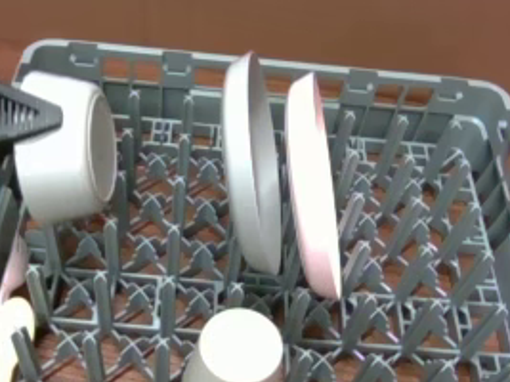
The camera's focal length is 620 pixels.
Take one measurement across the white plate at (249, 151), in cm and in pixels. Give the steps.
Real size ≈ 16.3 cm
Opposite edges: (239, 59), (264, 271)
Size in the image = √((264 - 239)² + (271 - 59)²) = 213 px
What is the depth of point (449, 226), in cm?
63.1
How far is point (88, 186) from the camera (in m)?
0.429
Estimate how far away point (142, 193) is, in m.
0.630
